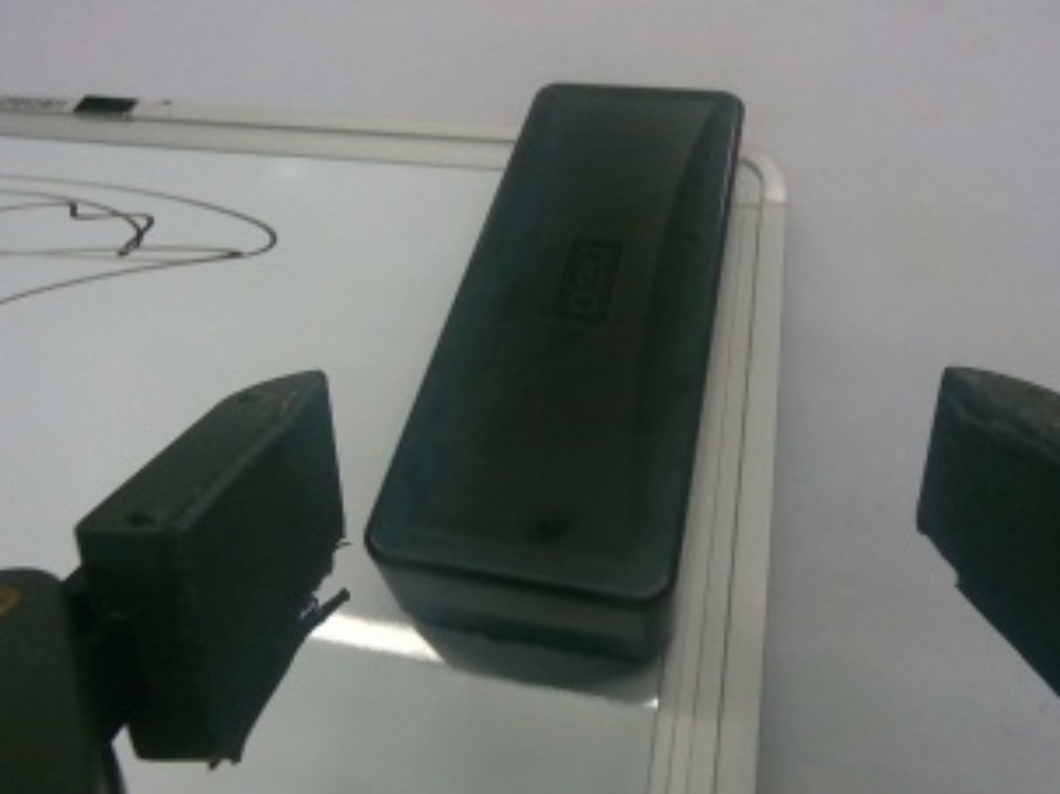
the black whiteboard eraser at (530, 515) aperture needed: 4.9 centimetres
